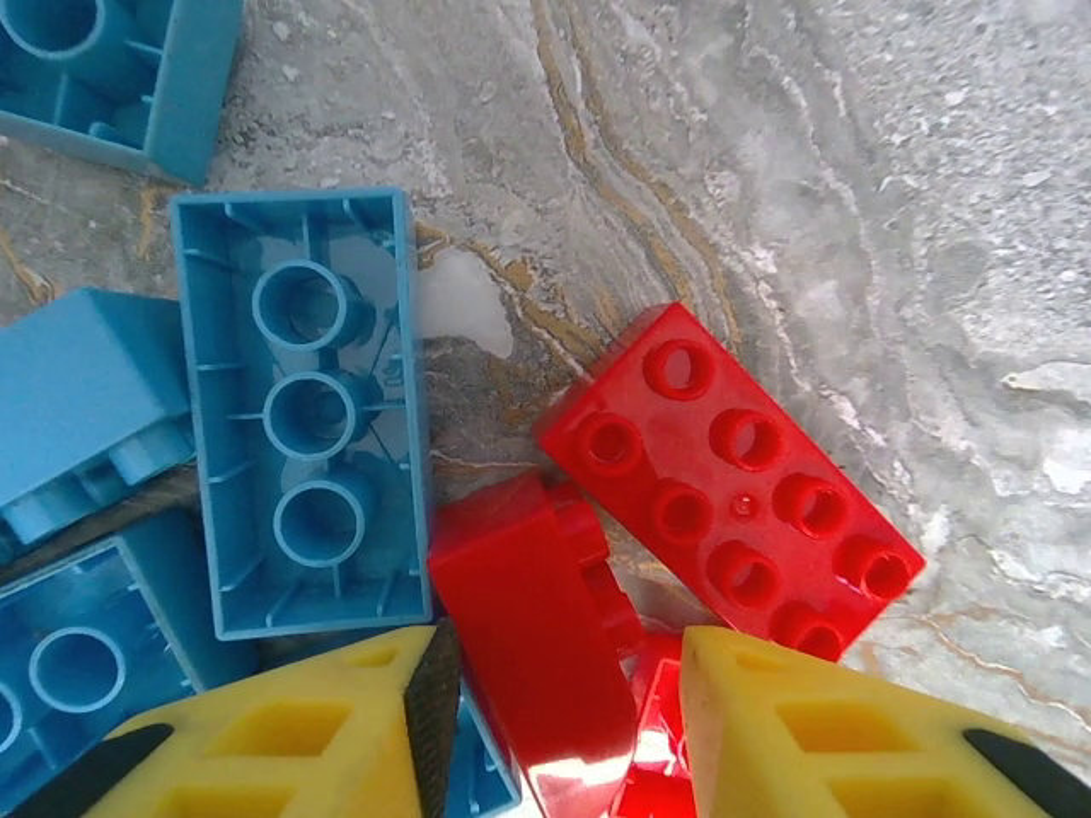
Would it be a mistake to describe the blue lego seen at (297, 280) as being to the left of the small red lego seen at (657, 791) in this photo? -> no
If I drag the blue lego seen at (297, 280) straight toward the small red lego seen at (657, 791), which way does it move in the image, left or right? -> right
In top-left-origin pixel coordinates, is the y of the small red lego seen at (657, 791) minus the y of the blue lego seen at (297, 280) positive or negative? -> positive
